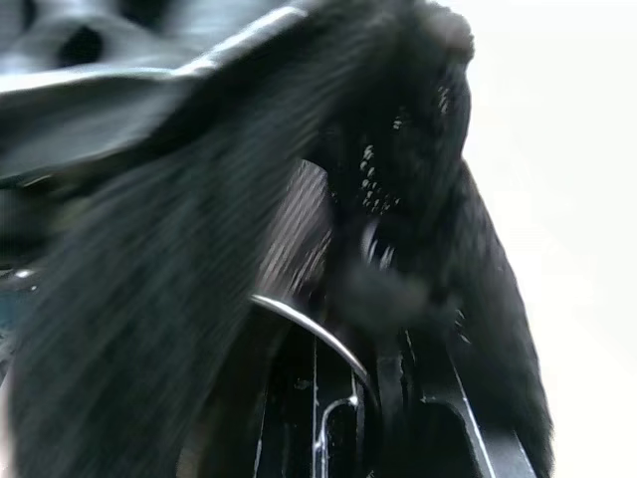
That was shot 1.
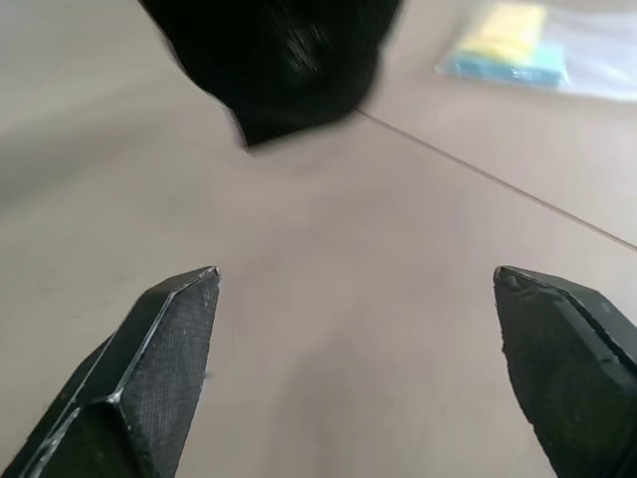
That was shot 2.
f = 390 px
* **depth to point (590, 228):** 18 cm
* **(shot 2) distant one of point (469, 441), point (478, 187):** Point (478, 187)
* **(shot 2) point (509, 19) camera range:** 29 cm
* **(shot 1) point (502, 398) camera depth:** 6 cm
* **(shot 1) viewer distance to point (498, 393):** 6 cm
